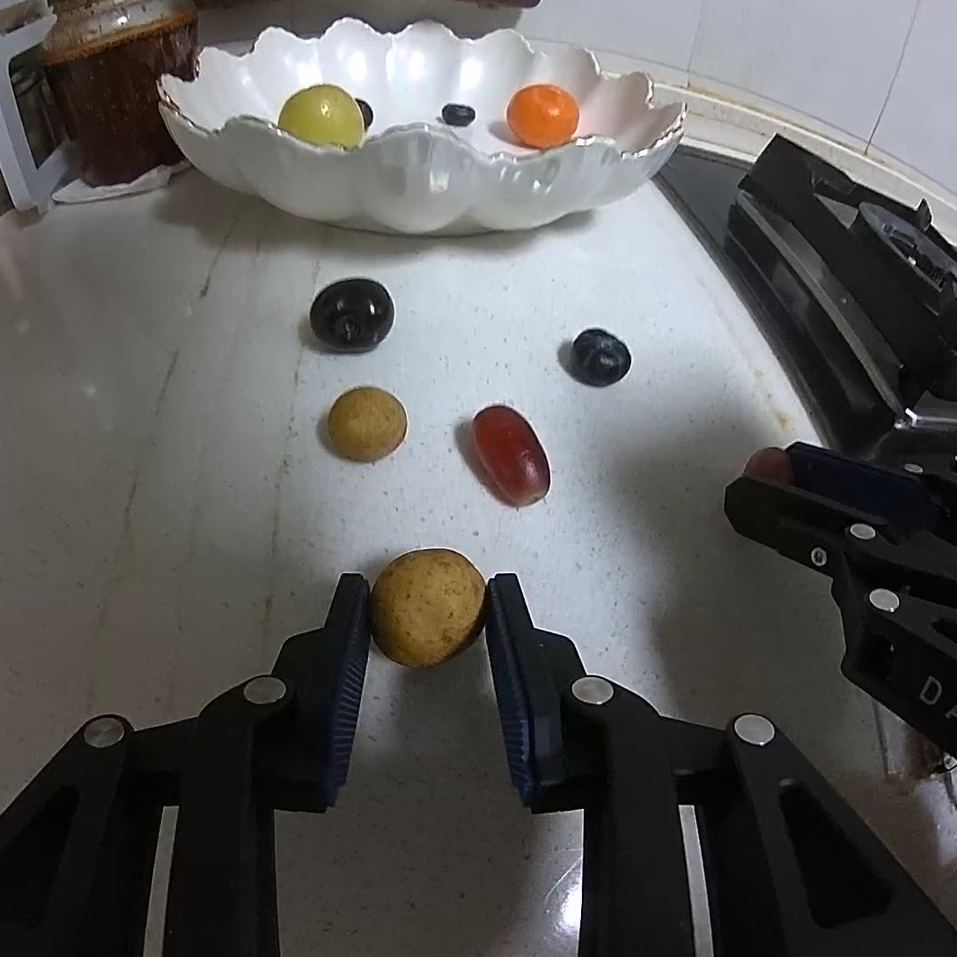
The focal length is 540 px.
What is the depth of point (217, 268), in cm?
21.9
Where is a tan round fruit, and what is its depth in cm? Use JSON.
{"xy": [428, 607], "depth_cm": 10.5}
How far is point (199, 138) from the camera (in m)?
0.18
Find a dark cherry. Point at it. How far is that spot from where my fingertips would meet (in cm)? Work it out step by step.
Where the fingertips would meet: at (425, 591), depth ≈ 13.1 cm
Dark cherry: at (349, 316), depth ≈ 17.5 cm
Ahead = object depth - fingertip depth = 17.5 - 13.1 = 4.4 cm
Right of the fingertips ≈ -2.5 cm
Down from the fingertips ≈ -7.9 cm
Straight-line distance = √(ahead² + right² + down²) = √(4.4² + (-2.5)² + (-7.9)²) = 9.4 cm
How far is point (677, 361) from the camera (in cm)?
19.9
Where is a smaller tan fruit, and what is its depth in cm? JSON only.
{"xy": [366, 423], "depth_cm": 15.0}
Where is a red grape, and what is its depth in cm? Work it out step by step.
Location: (511, 454)
Opposite edges: (488, 408), (535, 502)
Apparent span = √((535 - 488)² + (502 - 408)²) = 105 px
Real span ≈ 3.0 cm
Distance = focal length · real span / apparent span = 540 · 3.0 / 105 = 15.4 cm
